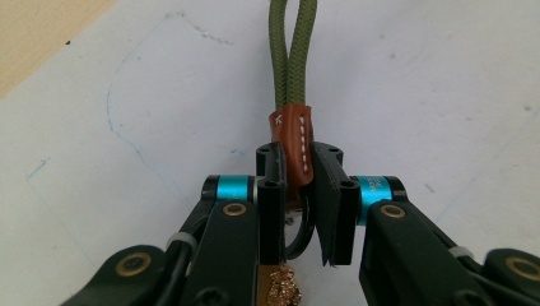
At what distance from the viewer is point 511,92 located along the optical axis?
0.141 meters

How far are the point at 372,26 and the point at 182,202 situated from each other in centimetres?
13.8

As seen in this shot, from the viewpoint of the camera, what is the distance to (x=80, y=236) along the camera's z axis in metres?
0.141

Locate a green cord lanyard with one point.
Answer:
(292,51)

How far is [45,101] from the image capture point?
6.09 inches

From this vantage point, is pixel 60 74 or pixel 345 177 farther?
pixel 60 74

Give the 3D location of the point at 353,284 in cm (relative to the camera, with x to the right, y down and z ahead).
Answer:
(3.9, 6.2, 12.9)

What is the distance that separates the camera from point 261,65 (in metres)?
0.151

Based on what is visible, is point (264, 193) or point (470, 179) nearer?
point (264, 193)

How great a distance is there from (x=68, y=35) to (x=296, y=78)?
5.64 inches

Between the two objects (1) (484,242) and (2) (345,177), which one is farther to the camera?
(1) (484,242)

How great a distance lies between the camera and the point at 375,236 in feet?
0.222

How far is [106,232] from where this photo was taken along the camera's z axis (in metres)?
0.141

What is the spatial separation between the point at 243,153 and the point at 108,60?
0.096 metres

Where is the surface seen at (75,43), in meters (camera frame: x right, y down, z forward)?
(-0.113, -0.063, 0.159)

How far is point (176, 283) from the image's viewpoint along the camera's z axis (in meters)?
0.055

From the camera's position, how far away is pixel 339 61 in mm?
148

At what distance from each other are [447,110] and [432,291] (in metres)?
0.122
